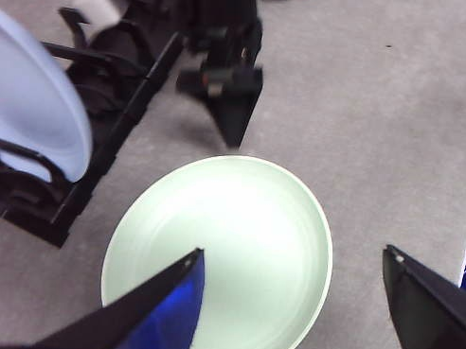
1. Determine whether the blue plate at pixel <31, 98> is positioned to the right of the gripper in the frame. (yes/no)
No
2. Determine whether the green plate at pixel <221, 269> is positioned to the right of the gripper in the frame. (yes/no)
No
3. Determine whether the rack at pixel <108, 108> is positioned to the right of the gripper in the frame. (yes/no)
No
4. Depth of the rack at pixel <108, 108> from the viewer?
About 475 millimetres from the camera.
